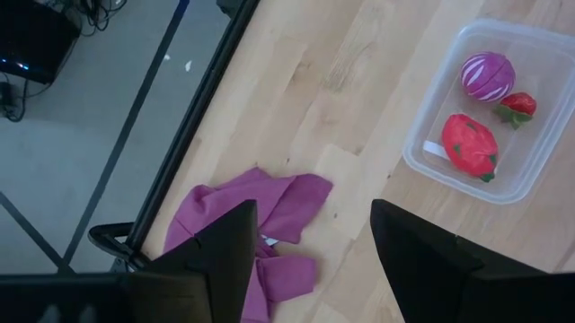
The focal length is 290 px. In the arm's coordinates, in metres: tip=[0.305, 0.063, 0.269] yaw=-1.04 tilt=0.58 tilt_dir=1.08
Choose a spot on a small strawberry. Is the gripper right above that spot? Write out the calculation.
Small strawberry: at (517, 105)
Going straight down, the gripper lands at: (369, 207)
Offset right in the image: about 0.158 m
Offset up in the image: about 0.105 m
Image right, in the arm's axes = (cos(yaw), sin(yaw)) = (cos(-1.04), sin(-1.04)) = (0.506, -0.862)
Image up, in the arm's axes = (-sin(yaw), cos(yaw)) = (0.862, 0.506)
Move = offset right * image right + offset up * image up = 0.158 * (0.506, -0.862) + 0.105 * (0.862, 0.506) = (0.170, -0.083) m
New position = tip + move = (0.305, 0.063) + (0.170, -0.083) = (0.475, -0.020) m
Length of the move = sqrt(0.170^2 + (-0.083)^2) = 0.189 m
Lined up (within 0.02 m)? 0.189 >= 0.02, so no
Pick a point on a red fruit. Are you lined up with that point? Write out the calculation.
Red fruit: at (469, 143)
Going straight down, the gripper lands at: (369, 207)
Offset right in the image: about 0.107 m
Offset up in the image: about 0.065 m
Image right, in the arm's axes = (cos(yaw), sin(yaw)) = (cos(-1.04), sin(-1.04)) = (0.506, -0.862)
Image up, in the arm's axes = (-sin(yaw), cos(yaw)) = (0.862, 0.506)
Move = offset right * image right + offset up * image up = 0.107 * (0.506, -0.862) + 0.065 * (0.862, 0.506) = (0.110, -0.059) m
New position = tip + move = (0.305, 0.063) + (0.110, -0.059) = (0.415, 0.004) m
Length of the move = sqrt(0.110^2 + (-0.059)^2) = 0.125 m
Lined up (within 0.02 m)? 0.125 >= 0.02, so no
